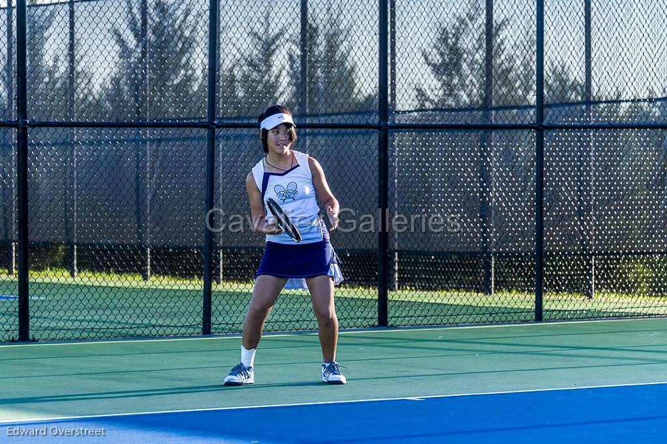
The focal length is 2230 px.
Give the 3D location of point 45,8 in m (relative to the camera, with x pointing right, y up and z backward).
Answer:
(-3.87, 2.87, -30.01)

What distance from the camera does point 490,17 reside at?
2514cm

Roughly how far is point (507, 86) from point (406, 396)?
43.6 ft

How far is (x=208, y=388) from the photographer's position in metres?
12.6

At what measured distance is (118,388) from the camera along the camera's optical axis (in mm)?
12616

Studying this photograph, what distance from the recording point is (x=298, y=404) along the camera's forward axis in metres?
11.5

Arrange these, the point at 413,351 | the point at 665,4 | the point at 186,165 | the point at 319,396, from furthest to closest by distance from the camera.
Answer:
the point at 186,165, the point at 665,4, the point at 413,351, the point at 319,396

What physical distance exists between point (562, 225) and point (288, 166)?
482 inches

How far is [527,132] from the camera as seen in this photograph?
25.4 m

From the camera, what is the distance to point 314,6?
86.4 feet

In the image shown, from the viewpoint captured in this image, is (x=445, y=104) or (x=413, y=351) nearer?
(x=413, y=351)

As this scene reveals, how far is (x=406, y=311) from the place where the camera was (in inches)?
893

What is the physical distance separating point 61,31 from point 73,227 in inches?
105

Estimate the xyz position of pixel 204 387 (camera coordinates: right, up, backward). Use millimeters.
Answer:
(-740, -944, -12748)

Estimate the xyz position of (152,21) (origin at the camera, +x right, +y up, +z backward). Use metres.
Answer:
(-2.33, 2.58, -28.75)

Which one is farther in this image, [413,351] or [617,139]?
[617,139]

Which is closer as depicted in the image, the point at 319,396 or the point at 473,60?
the point at 319,396

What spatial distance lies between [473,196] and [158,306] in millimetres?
3818

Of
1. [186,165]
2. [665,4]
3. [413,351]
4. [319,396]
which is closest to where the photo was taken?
[319,396]

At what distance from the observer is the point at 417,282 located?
25923mm

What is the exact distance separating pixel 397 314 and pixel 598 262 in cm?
380

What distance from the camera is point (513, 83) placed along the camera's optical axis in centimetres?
2511

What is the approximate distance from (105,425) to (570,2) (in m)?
14.9
